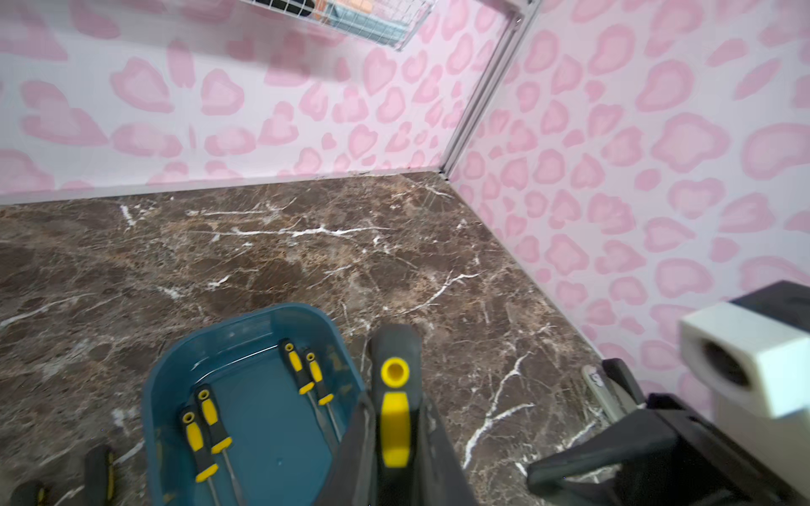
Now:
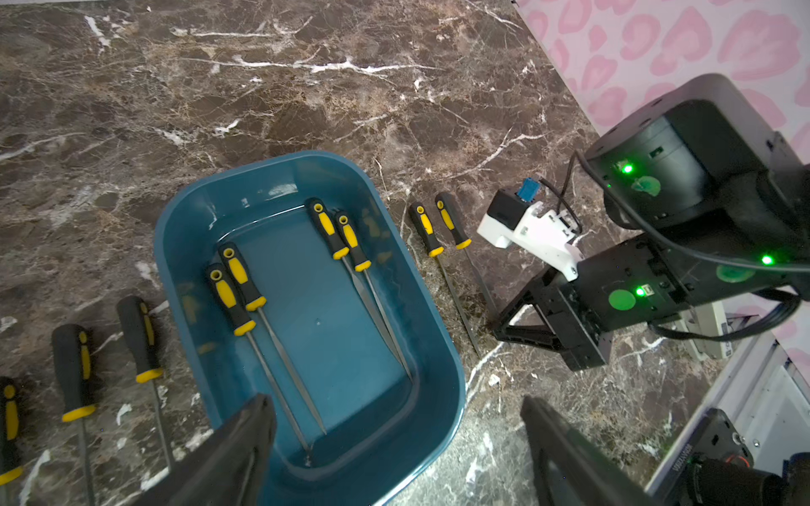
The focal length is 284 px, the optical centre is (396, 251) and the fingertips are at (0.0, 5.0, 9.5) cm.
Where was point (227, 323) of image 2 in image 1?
[191, 468]
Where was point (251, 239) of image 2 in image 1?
[225, 379]
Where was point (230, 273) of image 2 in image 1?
[201, 414]
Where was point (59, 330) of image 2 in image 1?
[20, 488]
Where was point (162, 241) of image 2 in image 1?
[151, 388]
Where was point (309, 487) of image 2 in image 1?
out of view
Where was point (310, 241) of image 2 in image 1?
[279, 378]
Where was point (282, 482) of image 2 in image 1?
out of view
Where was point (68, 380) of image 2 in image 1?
out of view
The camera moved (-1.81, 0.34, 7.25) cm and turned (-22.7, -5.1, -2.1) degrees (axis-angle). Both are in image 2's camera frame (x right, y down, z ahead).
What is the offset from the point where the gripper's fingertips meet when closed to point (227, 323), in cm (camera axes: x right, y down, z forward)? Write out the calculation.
Same point in image 1: (191, 468)
Lens distortion: small, but non-square pixels can throw off triangulation
Depth by eye ≈ 23.9 cm
Right of the camera ≈ -14.2 cm
Down from the camera ≈ 5.6 cm
From the fingertips = (right, down, depth) - fingertips = (-14.2, 5.6, 23.9) - (0.0, 5.0, 9.5) = (-14.2, 0.6, 14.4) cm
Between the fingers? no
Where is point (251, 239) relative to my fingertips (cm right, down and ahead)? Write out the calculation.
Same point in image 1: (225, 379)
Lens distortion: small, but non-square pixels can throw off triangulation
Depth by eye ≈ 26.8 cm
Right of the camera = (x - centre x) × depth / focal length = (251 - 396) × 26.8 / 284 = -13.7 cm
Down from the camera = (y - centre y) × depth / focal length = (239 - 251) × 26.8 / 284 = -1.1 cm
From the fingertips = (right, down, depth) - fingertips = (-13.7, -1.1, 26.8) - (0.0, 5.0, 9.5) = (-13.7, -6.1, 17.3) cm
Between the fingers? no
